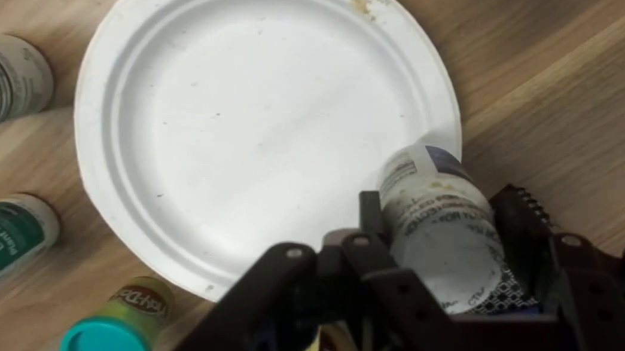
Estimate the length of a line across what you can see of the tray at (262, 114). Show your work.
Actual size ≈ 21.0 cm
Opposite edges: (89, 197), (404, 8)
Size in the image = sqrt((404 - 89)^2 + (197 - 8)^2) = 367 px
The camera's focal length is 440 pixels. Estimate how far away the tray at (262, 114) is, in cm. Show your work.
Depth = focal length * actual size / size in the image = 440 * 21.0 / 367 = 25.2 cm
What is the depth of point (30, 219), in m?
0.268
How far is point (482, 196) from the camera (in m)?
0.159
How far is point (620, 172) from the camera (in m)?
0.273
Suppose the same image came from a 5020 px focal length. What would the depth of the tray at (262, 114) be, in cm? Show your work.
Depth = focal length * actual size / size in the image = 5020 * 21.0 / 367 = 287.2 cm
